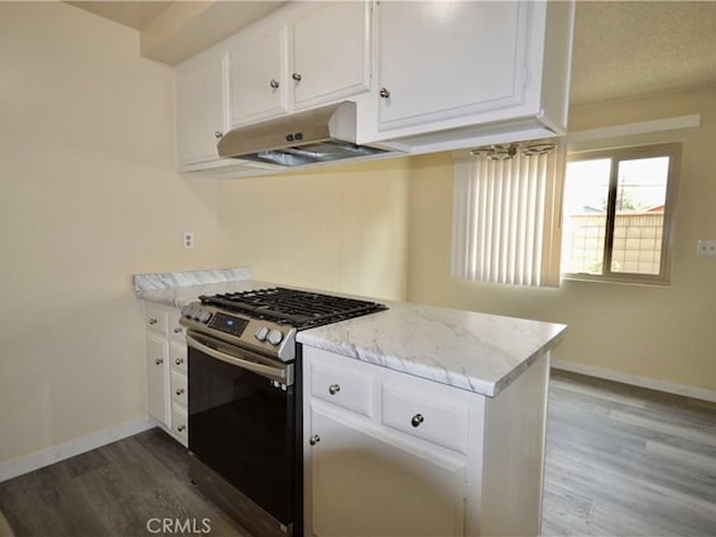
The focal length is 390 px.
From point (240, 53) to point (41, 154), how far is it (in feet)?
3.78

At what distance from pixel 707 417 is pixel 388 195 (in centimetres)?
322

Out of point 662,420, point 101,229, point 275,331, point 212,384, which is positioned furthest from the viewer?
point 662,420

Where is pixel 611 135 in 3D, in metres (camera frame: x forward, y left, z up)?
(3.42, -2.20, 1.15)

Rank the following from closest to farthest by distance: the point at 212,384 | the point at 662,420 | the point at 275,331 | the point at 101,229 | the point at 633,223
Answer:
the point at 275,331
the point at 212,384
the point at 101,229
the point at 662,420
the point at 633,223

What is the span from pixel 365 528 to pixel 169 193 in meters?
2.17

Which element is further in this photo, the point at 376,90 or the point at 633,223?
the point at 633,223

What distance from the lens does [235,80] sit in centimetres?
206

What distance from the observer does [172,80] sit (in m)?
2.48

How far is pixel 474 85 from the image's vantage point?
1.28 m

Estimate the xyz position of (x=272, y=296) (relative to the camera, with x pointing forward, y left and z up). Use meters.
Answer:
(2.08, 0.46, -0.15)

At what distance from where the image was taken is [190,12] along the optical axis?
76.0 inches

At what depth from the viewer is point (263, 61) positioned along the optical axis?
75.5 inches

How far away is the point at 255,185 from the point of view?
2.89 m

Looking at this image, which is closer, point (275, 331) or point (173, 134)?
point (275, 331)

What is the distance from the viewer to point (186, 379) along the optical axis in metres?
2.06

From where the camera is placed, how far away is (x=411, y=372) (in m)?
1.13

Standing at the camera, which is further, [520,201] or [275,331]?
[520,201]

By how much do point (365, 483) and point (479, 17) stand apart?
1.54m

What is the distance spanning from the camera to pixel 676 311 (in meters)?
3.24

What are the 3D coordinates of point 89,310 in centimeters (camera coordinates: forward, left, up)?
(223, 153, -24)

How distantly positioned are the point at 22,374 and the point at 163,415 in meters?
0.73

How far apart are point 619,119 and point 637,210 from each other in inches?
31.5
